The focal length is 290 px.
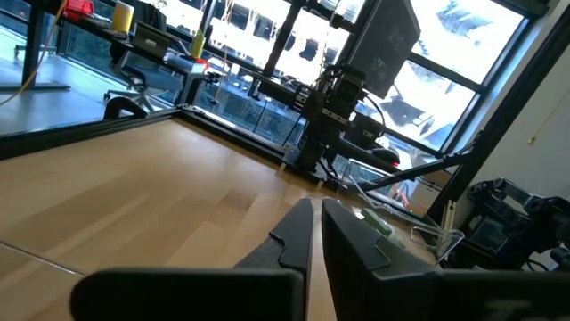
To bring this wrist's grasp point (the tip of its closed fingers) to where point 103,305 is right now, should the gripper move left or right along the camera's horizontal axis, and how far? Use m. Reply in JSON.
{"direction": "left", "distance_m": 0.033}

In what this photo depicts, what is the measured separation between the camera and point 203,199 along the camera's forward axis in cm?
46.4

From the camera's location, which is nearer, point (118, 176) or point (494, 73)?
point (118, 176)

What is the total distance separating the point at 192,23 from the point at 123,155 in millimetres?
3375

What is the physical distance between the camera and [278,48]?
1.25 metres

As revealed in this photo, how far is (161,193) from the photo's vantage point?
427 mm

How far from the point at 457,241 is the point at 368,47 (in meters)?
0.71

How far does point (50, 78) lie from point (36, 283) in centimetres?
353.4

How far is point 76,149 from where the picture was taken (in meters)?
0.43

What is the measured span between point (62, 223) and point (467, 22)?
3736 millimetres

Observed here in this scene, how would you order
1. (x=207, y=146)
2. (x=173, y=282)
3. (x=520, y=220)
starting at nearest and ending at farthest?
(x=173, y=282)
(x=207, y=146)
(x=520, y=220)

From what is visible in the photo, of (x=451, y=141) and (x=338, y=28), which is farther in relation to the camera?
(x=451, y=141)

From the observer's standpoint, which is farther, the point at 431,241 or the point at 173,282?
the point at 431,241

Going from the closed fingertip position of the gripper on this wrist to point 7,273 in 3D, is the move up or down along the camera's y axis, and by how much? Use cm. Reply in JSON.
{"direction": "down", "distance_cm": 7.1}

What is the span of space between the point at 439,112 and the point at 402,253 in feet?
12.02

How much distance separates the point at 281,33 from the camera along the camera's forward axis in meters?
1.23

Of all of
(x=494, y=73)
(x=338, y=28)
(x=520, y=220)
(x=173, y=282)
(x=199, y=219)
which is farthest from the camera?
(x=494, y=73)

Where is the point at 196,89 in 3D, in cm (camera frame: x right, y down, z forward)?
(-71.0, -57.1, 223.4)

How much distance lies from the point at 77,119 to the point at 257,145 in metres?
2.35

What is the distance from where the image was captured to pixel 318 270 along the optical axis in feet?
1.38

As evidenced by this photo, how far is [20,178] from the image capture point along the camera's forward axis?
0.33m

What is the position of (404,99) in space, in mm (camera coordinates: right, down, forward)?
(1338, -728, 3279)

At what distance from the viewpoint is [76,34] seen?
335.5cm

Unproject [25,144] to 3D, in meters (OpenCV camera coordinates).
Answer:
(-0.349, -0.025, 0.378)

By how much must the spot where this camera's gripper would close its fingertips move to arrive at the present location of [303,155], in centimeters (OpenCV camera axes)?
(3.0, -3.9, 63.7)

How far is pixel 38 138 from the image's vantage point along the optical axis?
1.297 feet

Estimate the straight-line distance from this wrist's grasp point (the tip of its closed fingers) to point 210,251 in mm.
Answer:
290
